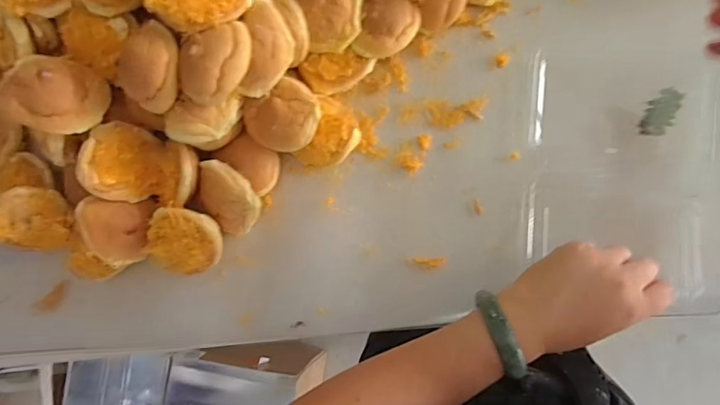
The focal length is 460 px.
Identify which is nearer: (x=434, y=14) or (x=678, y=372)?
(x=434, y=14)

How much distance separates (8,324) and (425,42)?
0.568 meters

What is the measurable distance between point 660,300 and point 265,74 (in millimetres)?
387

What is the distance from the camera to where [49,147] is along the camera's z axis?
48.7 cm

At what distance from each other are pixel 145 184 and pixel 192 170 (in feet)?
0.196

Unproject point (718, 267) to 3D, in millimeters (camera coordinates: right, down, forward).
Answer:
(316, 57, 382)

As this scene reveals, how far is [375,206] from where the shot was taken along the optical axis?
18.92 inches

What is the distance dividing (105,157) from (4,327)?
0.266 metres

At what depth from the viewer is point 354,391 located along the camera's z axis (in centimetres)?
32.2

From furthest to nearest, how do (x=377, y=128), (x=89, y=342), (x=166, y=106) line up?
(x=89, y=342) > (x=377, y=128) > (x=166, y=106)

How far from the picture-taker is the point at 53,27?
49.2cm

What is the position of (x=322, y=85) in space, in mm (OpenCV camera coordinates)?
(-36, -120, 479)

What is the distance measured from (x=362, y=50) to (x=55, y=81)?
0.283 meters

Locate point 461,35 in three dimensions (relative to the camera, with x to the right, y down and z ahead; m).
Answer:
(0.105, -0.171, 0.467)

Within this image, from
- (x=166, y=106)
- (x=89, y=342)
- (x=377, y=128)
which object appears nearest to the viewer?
(x=166, y=106)

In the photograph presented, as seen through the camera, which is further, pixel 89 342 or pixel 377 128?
pixel 89 342

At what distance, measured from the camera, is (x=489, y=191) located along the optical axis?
0.452 metres

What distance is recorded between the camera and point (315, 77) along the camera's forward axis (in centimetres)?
47.5

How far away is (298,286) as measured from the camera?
0.492m

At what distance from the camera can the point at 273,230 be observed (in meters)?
0.497

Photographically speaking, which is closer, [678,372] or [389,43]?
[389,43]

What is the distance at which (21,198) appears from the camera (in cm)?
50.2

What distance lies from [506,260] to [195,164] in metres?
0.326
